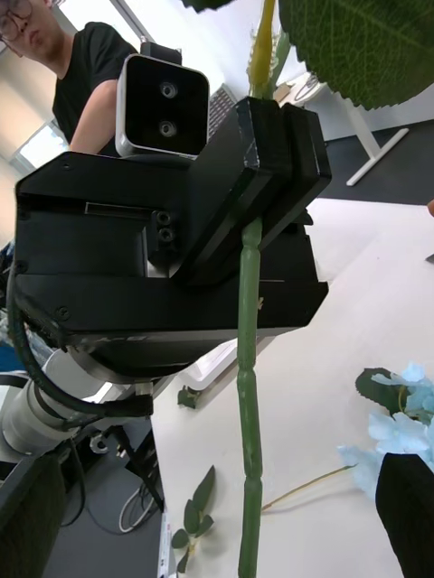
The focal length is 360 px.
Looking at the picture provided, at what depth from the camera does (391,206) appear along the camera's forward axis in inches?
29.89

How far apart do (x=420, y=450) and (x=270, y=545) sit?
242 millimetres

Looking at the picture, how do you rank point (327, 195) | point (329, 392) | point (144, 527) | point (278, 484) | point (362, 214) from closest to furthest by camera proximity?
point (278, 484)
point (329, 392)
point (362, 214)
point (144, 527)
point (327, 195)

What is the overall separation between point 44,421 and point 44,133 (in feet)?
13.718

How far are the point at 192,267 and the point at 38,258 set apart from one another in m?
0.049

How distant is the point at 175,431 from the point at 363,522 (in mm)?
423

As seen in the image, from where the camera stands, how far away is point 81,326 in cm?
10.9

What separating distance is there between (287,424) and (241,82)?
154.87 inches

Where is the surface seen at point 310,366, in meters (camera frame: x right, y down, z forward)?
(0.165, 0.128, 0.599)

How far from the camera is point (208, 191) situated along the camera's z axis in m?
0.097

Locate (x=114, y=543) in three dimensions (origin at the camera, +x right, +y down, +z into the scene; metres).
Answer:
(-0.484, 1.249, 1.732)

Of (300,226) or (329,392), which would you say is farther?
(329,392)

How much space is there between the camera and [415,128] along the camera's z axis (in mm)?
2492

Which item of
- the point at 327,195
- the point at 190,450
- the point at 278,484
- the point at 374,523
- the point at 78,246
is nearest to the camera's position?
the point at 78,246

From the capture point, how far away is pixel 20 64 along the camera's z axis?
11.395ft

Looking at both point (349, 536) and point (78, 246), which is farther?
point (349, 536)

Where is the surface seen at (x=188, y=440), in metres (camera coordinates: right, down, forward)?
(-0.046, 0.288, 0.679)

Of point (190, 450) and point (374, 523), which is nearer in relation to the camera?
point (374, 523)

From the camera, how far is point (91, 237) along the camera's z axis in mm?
122

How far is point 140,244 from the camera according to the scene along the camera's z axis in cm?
12.9

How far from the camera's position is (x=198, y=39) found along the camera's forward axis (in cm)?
360.2

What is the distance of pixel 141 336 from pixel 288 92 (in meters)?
3.128

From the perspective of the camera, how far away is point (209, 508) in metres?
0.535
